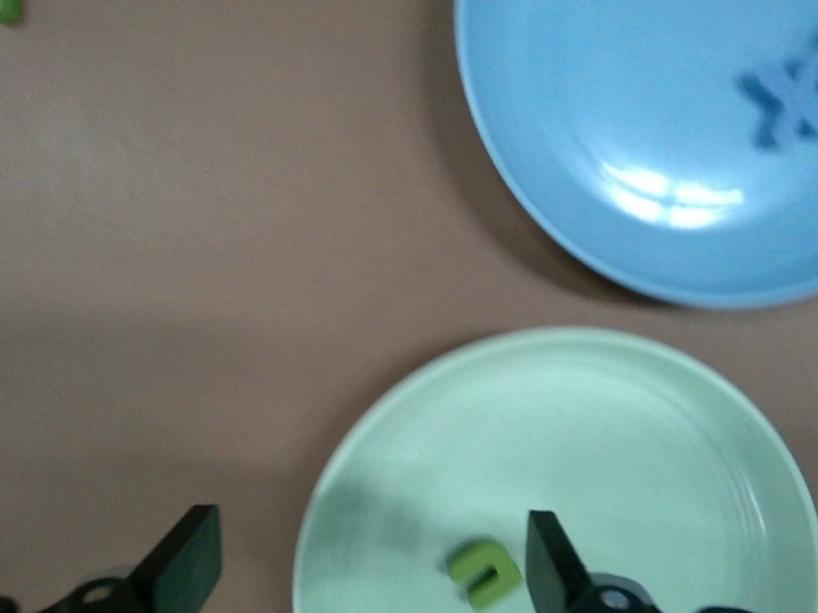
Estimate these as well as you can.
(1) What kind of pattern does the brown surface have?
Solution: None; it looks plain.
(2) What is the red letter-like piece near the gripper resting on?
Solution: It's green, not red, and rests on a plate.
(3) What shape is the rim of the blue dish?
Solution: The rim of the blue dish is round.
(4) What is the Euclidean distance from the gripper fingertips to the green letter at column 483, row 575? I need it in cm. Round it. Number only.
Solution: 7
